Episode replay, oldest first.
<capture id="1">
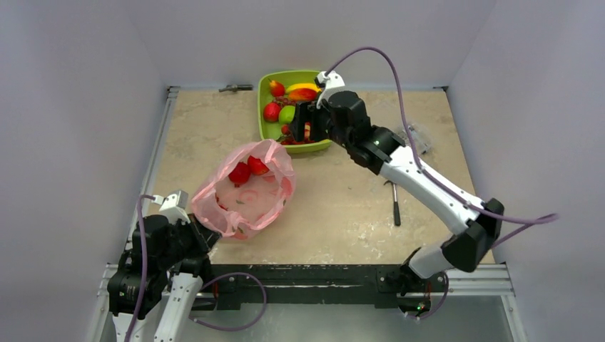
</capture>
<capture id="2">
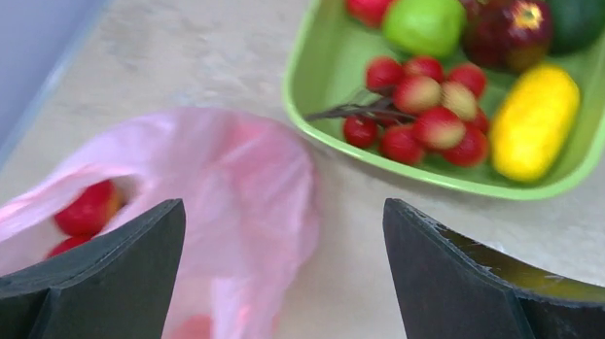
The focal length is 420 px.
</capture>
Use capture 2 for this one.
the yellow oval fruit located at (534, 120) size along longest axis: 112 mm
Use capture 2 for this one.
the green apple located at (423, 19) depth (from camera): 404 mm
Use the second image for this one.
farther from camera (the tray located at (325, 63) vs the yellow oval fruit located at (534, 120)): the tray
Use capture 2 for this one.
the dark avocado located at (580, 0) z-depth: 383 mm
